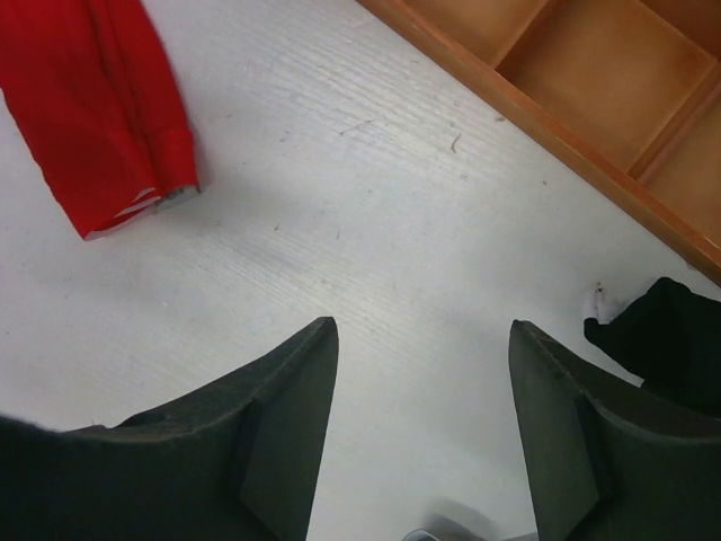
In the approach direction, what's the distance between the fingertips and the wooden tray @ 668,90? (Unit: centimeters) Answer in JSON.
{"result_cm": 15.4}

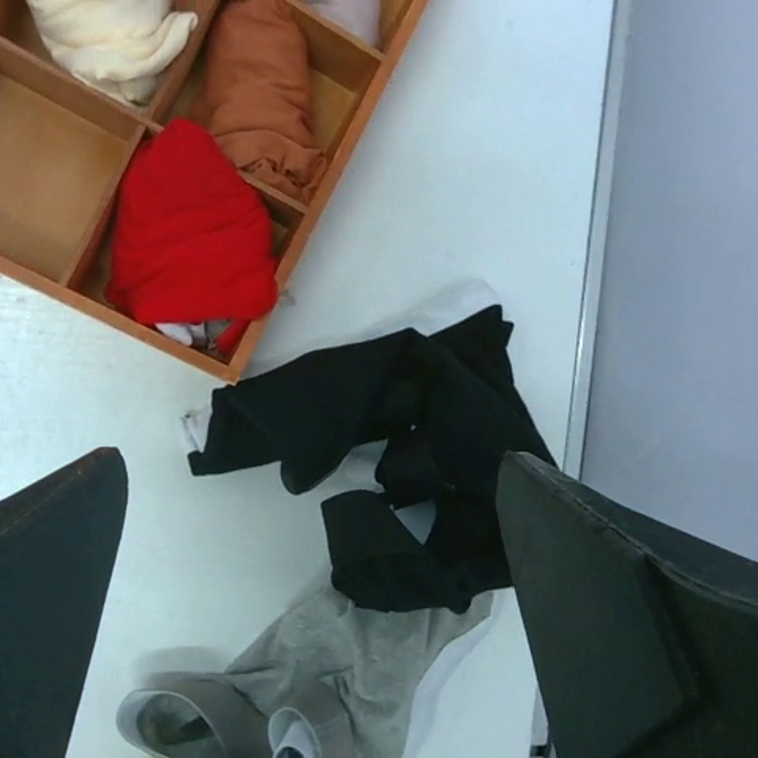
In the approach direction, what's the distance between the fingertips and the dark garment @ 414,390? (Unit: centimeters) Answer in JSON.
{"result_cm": 14.2}

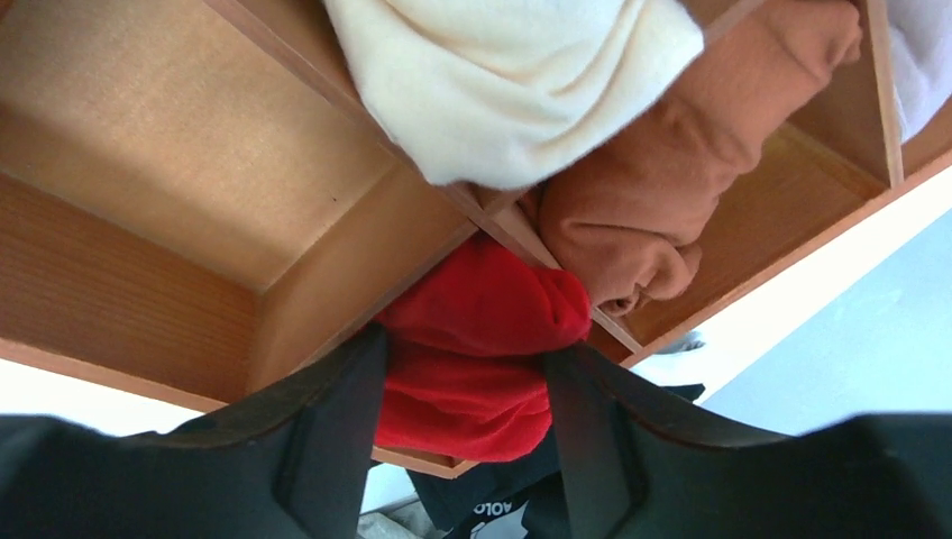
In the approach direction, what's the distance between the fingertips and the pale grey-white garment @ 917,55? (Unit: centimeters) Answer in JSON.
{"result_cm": 2.3}

